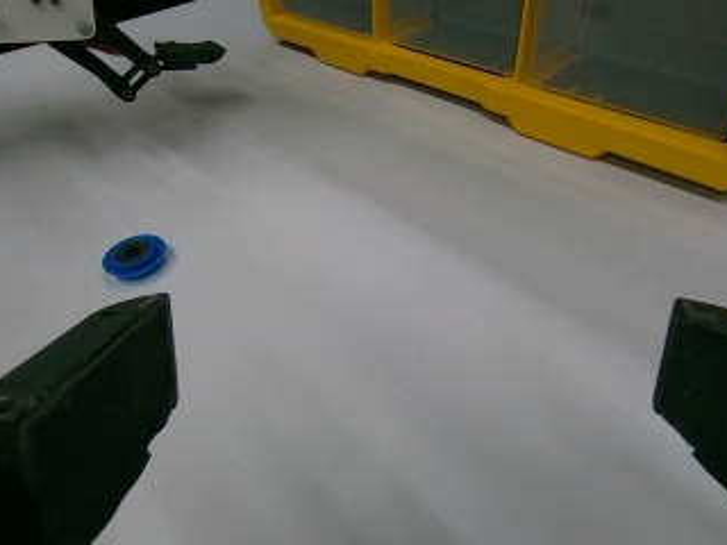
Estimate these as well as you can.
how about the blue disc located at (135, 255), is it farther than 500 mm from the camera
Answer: No.
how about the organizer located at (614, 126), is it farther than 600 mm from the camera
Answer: No.
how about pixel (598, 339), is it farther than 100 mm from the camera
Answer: Yes.
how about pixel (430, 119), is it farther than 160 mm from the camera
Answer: Yes.
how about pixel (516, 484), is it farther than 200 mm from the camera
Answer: No.
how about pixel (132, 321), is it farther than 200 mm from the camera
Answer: No.
